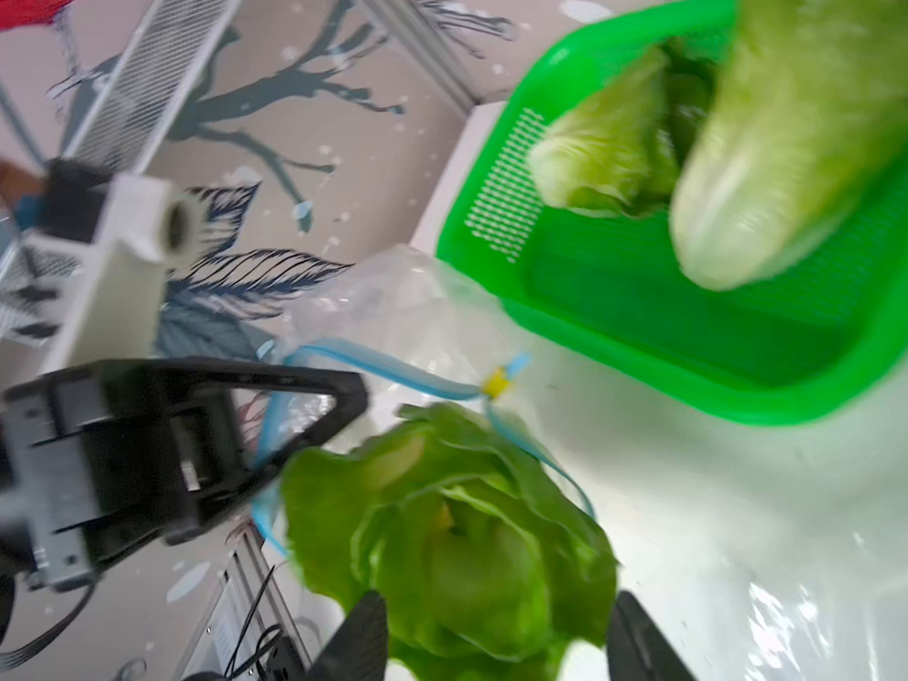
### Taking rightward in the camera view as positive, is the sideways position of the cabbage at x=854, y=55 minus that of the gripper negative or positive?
Positive

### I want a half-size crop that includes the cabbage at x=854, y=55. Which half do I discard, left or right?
Left

